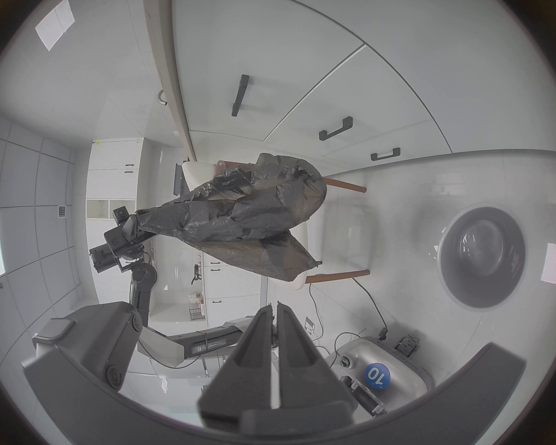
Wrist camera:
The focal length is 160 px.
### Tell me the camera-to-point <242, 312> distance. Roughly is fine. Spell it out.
one hundred seventy-four centimetres

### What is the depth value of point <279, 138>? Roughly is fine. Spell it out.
forty-three centimetres

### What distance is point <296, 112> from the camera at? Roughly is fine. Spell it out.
twenty-nine centimetres

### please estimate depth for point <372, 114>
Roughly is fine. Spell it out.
twenty-five centimetres

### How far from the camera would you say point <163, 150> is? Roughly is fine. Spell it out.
one hundred sixty-six centimetres

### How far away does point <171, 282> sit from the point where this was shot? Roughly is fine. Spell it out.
one hundred seventy-seven centimetres

